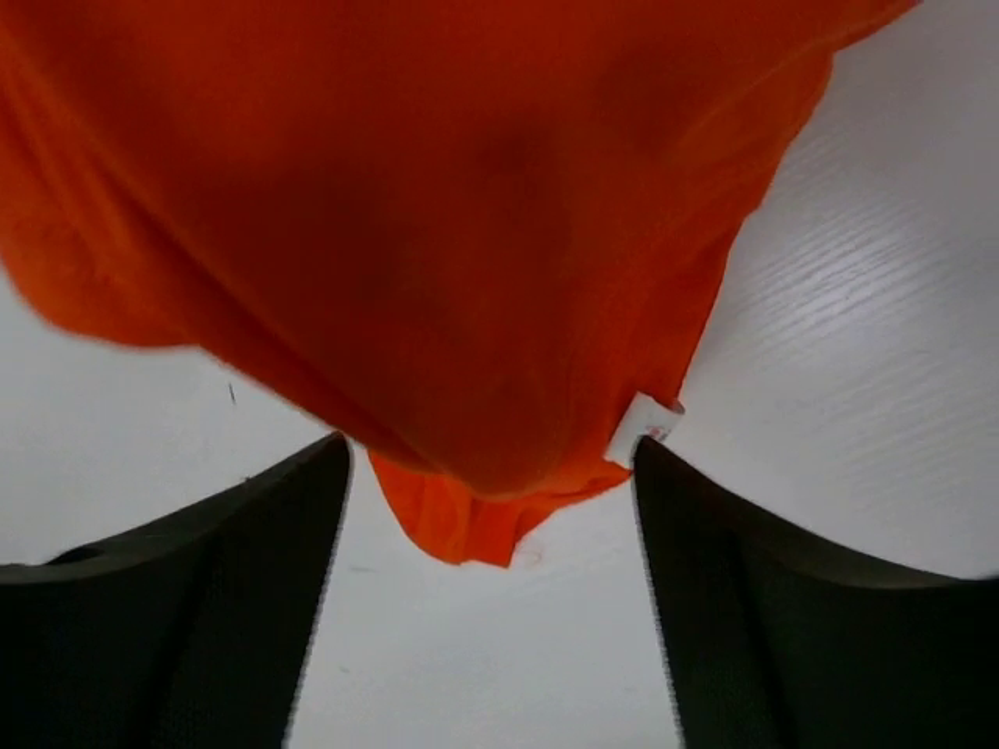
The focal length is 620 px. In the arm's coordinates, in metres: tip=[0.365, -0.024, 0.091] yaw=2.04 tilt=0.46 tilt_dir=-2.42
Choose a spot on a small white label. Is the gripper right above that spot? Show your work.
Small white label: at (647, 420)
Going straight down, the gripper lands at: (489, 448)
Gap right in the picture ≈ 0.040 m
Gap up in the picture ≈ -0.006 m, ignoring height (the point only appears above the landing spot because of the viewpoint)
Picture right, in the arm's axes = (cos(yaw), sin(yaw)) = (cos(2.04), sin(2.04)) = (-0.452, 0.892)
Picture up, in the arm's axes = (-sin(yaw), cos(yaw)) = (-0.892, -0.452)
Move = gap right × picture right + gap up × picture up = 0.040 × (-0.452, 0.892) + (-0.006) × (-0.892, -0.452) = (-0.013, 0.038) m
Target = tip + move = (0.365, -0.024) + (-0.013, 0.038) = (0.352, 0.014) m
Length of the move = √((-0.013)² + 0.038²) = 0.040 m
Lined up (within 0.02 m)? 0.040 ≥ 0.02, so no
